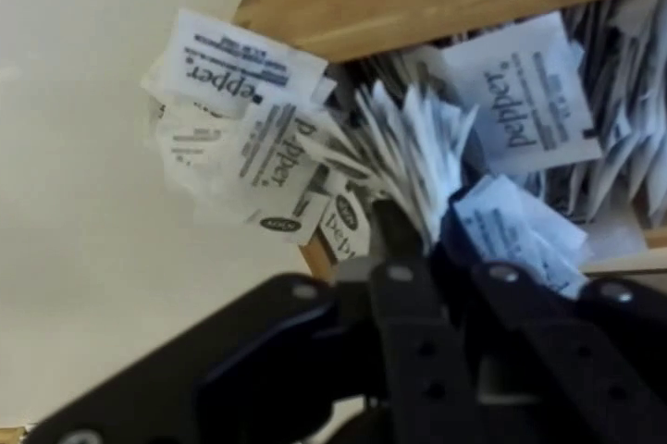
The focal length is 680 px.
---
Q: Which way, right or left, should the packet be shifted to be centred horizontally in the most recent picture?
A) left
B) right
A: A)
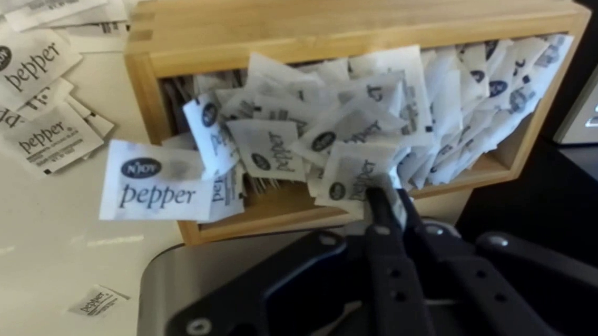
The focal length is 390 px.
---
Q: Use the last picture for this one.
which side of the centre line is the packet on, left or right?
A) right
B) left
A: B)
